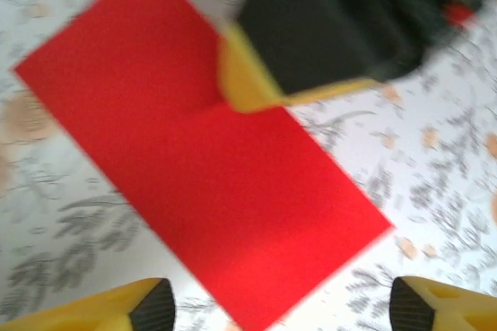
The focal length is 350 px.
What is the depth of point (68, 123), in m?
0.188
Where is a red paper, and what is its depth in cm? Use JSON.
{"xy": [239, 191], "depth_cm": 19.8}
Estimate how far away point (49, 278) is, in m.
0.169
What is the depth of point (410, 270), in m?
0.234
